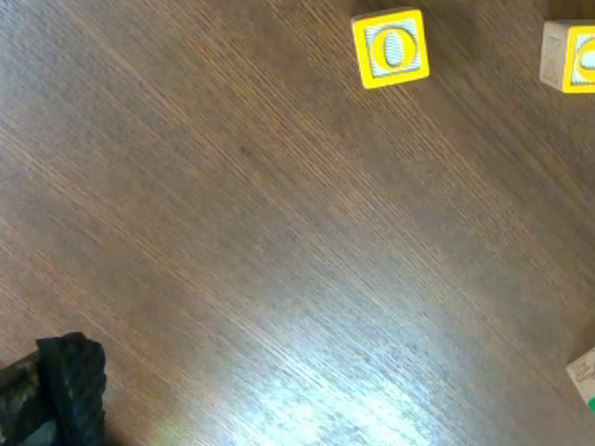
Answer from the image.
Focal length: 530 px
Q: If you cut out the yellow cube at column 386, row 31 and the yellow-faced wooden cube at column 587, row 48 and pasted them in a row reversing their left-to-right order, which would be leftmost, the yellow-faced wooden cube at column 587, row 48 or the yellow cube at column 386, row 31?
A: the yellow-faced wooden cube
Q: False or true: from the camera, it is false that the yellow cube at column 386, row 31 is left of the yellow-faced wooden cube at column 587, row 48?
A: false
